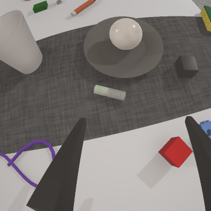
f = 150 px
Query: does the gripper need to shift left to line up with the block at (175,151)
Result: No
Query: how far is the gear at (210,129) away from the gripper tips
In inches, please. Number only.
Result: 6.1
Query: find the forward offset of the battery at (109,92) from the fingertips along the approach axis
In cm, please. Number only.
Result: 9.0
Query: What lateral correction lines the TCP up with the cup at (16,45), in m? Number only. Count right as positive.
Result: -0.171
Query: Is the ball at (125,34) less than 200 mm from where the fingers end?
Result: Yes
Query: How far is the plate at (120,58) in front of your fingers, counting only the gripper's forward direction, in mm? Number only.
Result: 150
